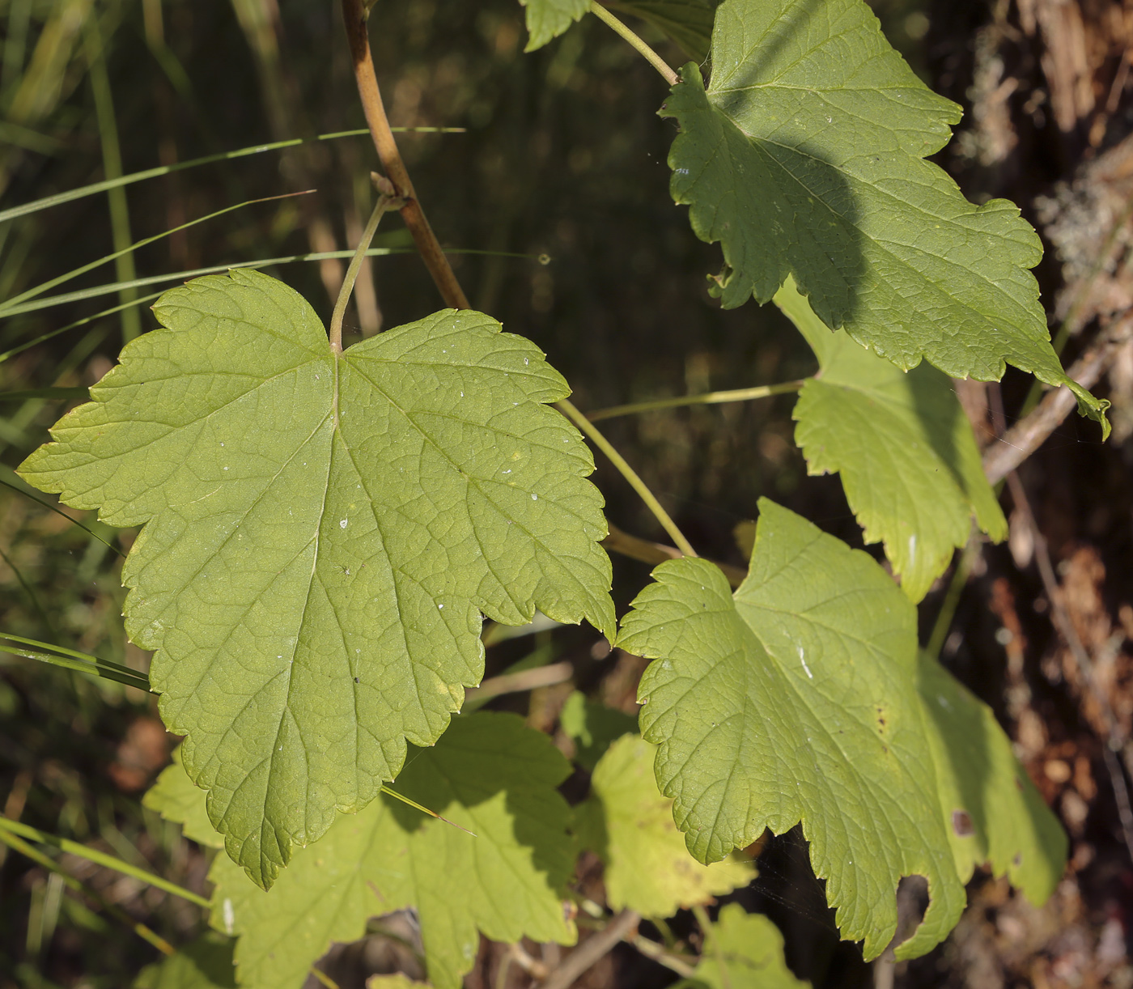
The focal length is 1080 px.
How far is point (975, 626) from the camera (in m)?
0.21
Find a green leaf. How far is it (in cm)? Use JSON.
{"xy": [325, 538], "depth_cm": 11.5}
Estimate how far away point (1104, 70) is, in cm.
18.9
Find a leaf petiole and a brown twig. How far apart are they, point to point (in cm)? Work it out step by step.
Leaf petiole: at (628, 475), depth ≈ 13.5 cm
Brown twig: at (659, 553), depth ≈ 15.1 cm
Gap in the image plane ≈ 1.2 cm
Depth gap = 15.1 - 13.5 = 1.6 cm
Distance = √(gap in the image plane² + depth gap²) = √(1.2² + 1.6²) = 2.0 cm
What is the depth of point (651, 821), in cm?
16.6
